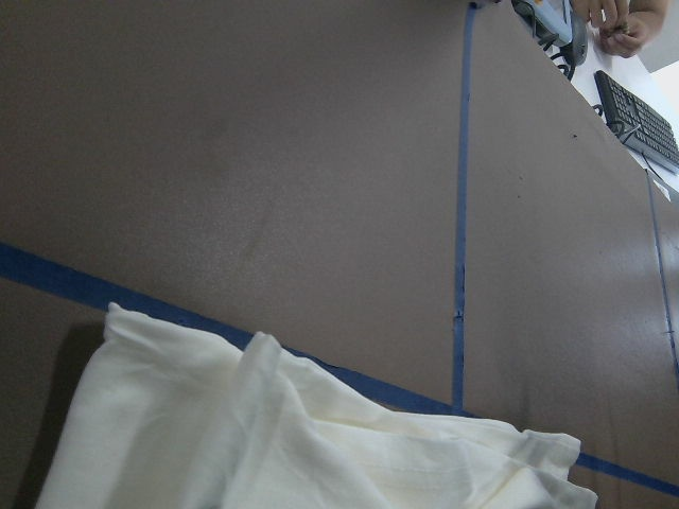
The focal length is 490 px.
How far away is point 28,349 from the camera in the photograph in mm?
150

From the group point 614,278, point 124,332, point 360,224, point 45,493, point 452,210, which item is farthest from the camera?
point 614,278

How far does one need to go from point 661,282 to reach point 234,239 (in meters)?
0.579

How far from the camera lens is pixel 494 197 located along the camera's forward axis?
37.2cm

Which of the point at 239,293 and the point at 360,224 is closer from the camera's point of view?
the point at 239,293

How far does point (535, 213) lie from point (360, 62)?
20.4cm

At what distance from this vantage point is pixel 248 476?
0.167 meters

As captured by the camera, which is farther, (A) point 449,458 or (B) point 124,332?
(A) point 449,458

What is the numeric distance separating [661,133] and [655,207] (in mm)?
665

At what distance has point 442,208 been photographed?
0.321m

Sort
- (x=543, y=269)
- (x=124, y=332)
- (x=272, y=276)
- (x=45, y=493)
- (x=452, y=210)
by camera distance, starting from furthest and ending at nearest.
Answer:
(x=543, y=269), (x=452, y=210), (x=272, y=276), (x=124, y=332), (x=45, y=493)

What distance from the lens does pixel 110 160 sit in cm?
18.2

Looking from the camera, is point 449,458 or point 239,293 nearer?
point 239,293

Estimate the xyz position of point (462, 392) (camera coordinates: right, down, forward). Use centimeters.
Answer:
(7.1, 7.9, 28.6)

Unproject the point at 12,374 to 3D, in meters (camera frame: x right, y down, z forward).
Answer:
(-0.097, 0.035, 0.146)

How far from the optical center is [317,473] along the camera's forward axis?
0.595ft

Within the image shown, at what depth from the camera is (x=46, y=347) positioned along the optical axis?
0.153 metres

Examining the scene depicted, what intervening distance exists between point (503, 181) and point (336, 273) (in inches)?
8.09

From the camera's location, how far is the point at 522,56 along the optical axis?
479 mm

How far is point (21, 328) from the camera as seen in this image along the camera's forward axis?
5.92 inches

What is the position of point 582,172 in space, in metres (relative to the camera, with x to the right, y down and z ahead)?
(0.251, -0.088, 0.510)

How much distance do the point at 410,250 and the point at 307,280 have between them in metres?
0.081

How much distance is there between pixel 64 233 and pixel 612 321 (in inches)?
18.33
